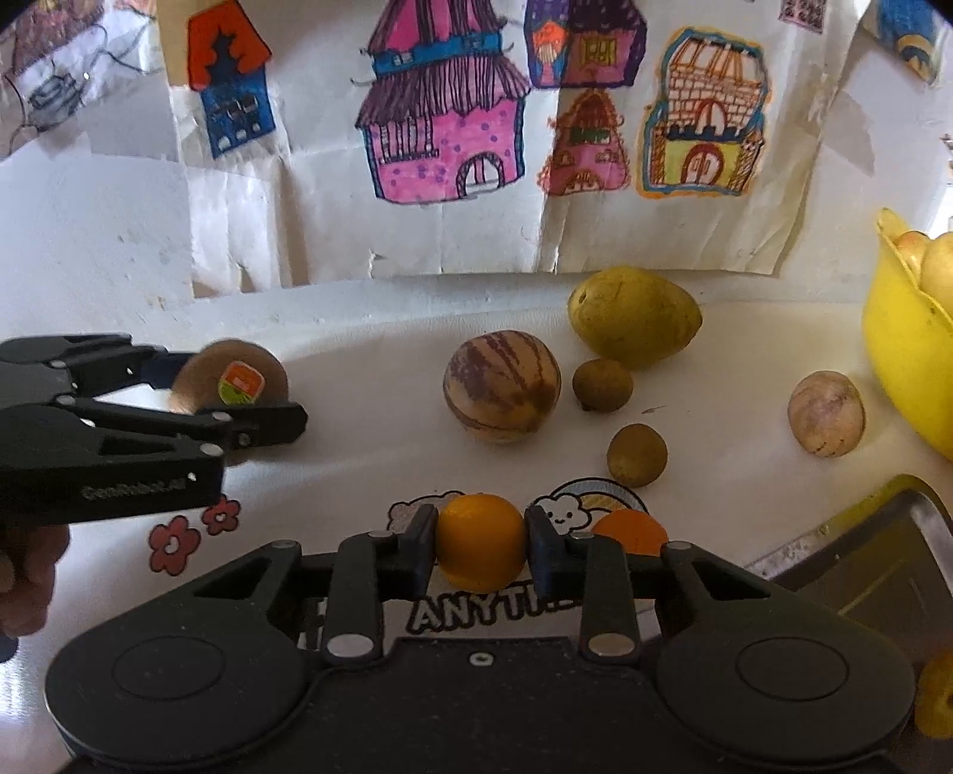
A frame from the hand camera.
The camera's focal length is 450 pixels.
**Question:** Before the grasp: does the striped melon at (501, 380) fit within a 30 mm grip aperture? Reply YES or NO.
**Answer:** NO

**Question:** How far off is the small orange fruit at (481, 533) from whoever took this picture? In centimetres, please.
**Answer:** 12.5

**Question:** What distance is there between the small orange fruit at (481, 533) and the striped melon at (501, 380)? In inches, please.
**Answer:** 2.7

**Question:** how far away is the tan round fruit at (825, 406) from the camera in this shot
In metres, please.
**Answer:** 0.181

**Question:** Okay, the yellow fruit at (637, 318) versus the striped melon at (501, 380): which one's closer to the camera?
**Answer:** striped melon

